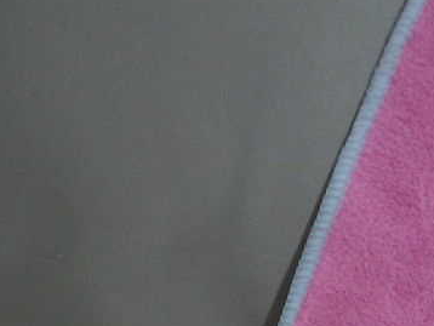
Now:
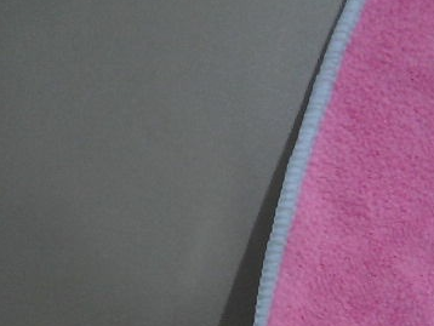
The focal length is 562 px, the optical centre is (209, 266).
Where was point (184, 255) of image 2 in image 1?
[242, 236]
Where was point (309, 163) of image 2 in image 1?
[362, 153]
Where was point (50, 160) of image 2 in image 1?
[122, 141]
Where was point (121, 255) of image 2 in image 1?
[184, 233]
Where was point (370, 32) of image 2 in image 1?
[432, 26]
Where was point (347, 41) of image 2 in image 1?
[408, 35]
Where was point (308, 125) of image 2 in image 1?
[363, 117]
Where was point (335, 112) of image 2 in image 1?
[391, 104]
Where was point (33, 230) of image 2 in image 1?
[104, 207]
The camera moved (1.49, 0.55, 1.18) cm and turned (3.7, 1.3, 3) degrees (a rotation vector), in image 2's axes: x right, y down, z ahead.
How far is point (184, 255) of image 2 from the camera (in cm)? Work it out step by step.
Same point in image 1: (242, 236)
Lens distortion: small
With the camera's turn undone = (242, 236) rotated by (-3.7, -1.3, -3) degrees = (229, 271)
Parallax in x = 229 − 184 = 45 px
Pixels from centre = 229 − 209 = 20 px
Depth = (focal length × move right − pixels from centre × move ahead) / parallax = (562 × 1.49 − 20 × 1.18) / 45 = (837.38 − 23.6) / 45 = 813.78 / 45 = 18.1 cm
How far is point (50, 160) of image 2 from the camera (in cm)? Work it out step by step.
Same point in image 1: (122, 141)
Lens distortion: small
With the camera's turn undone = (122, 141) rotated by (-3.7, -1.3, -3) degrees = (105, 183)
Parallax in x = 105 − 50 = 55 px
Pixels from centre = 105 − 209 = -104 px
Depth = (focal length × move right − pixels from centre × move ahead) / parallax = (562 × 1.49 − (-104) × 1.18) / 55 = (837.38 − (-122.72)) / 55 = 960.1 / 55 = 17.5 cm
